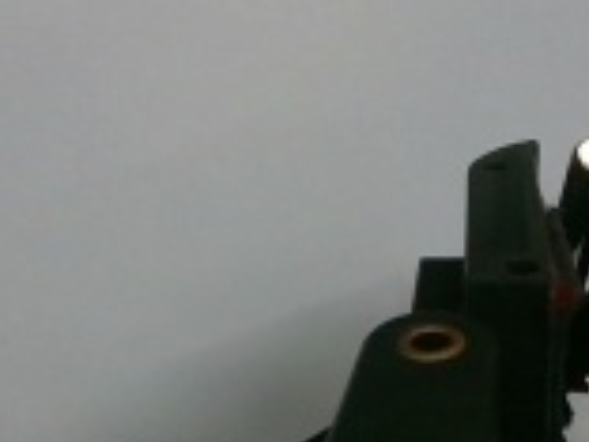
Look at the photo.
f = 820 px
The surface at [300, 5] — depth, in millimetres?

218

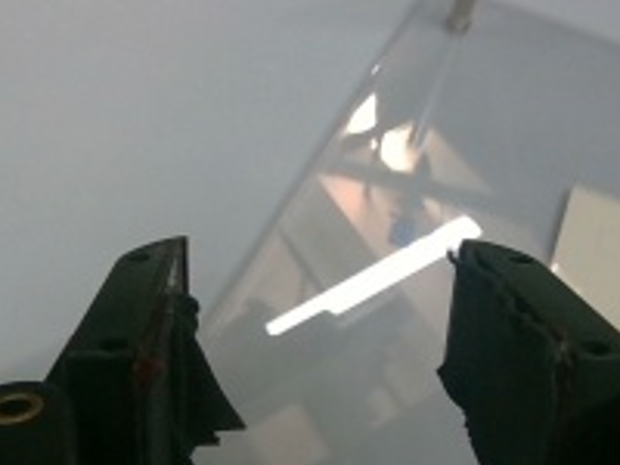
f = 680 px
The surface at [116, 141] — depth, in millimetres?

199

